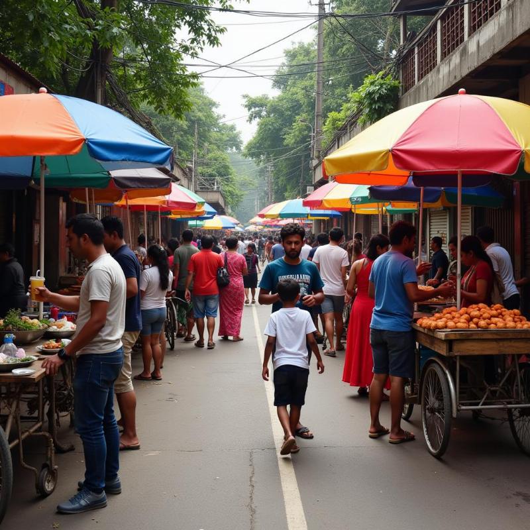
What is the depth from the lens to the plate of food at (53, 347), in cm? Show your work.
Edge pixels: (38, 352), (70, 340)
True span across the view ≈ 28.4 cm
Apparent span = sqrt((70 - 38)^2 + (352 - 340)^2) = 34 px
Focal length ≈ 670 px
Distance from the camera = focal length * true span / apparent span = 670 * 28.4 / 34 = 559.6 cm
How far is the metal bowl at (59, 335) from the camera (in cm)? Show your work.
Edge pixels: (44, 334), (74, 334)
True span across the view ≈ 27.2 cm
Apparent span = 74 - 44 = 30 px
Distance from the camera = focal length * true span / apparent span = 670 * 27.2 / 30 = 607.5 cm
